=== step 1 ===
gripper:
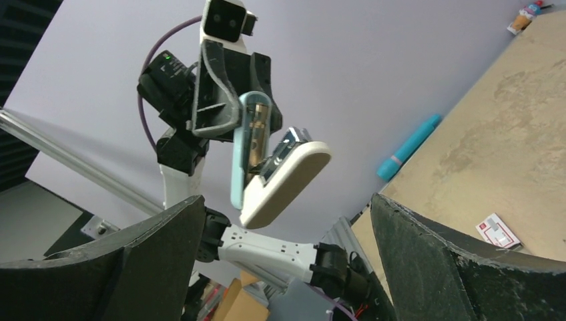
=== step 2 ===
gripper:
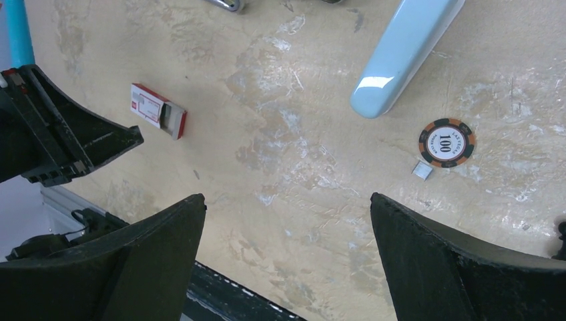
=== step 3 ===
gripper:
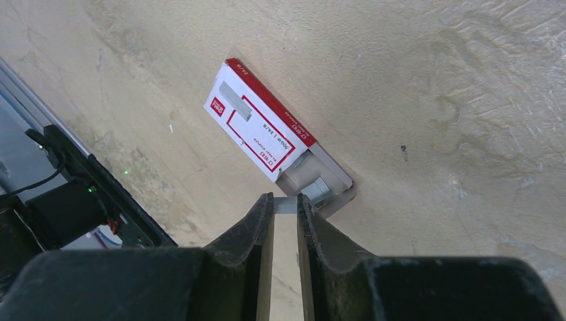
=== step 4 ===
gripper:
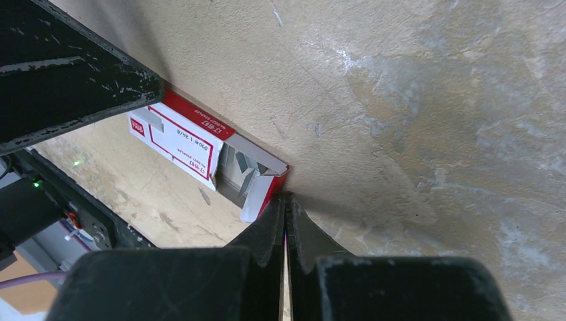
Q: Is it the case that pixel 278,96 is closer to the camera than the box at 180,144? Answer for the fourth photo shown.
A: yes
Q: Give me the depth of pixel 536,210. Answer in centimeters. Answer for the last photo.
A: 9.3
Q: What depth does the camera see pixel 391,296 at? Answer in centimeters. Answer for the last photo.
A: 3.0
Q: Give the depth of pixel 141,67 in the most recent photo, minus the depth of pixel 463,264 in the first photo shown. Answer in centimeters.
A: 5.9
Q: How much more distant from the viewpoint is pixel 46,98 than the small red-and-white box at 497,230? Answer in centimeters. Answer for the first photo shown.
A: 27.5
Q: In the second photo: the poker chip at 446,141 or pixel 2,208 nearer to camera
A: poker chip at 446,141
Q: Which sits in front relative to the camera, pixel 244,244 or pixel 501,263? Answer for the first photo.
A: pixel 501,263
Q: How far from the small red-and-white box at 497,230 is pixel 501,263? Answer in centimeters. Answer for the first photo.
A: 49.0
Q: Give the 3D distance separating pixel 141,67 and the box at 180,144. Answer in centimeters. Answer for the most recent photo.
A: 4.2
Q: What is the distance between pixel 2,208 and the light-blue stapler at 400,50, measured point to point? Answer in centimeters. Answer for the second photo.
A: 82.5
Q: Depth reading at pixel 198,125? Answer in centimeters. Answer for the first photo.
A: 28.8
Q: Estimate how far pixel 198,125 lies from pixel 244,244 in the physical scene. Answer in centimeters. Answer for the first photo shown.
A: 35.5
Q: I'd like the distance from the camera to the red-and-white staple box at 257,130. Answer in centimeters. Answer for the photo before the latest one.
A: 17.1
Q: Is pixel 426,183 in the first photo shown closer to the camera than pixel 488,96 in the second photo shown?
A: no
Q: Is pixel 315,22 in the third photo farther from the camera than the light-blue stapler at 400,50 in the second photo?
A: no
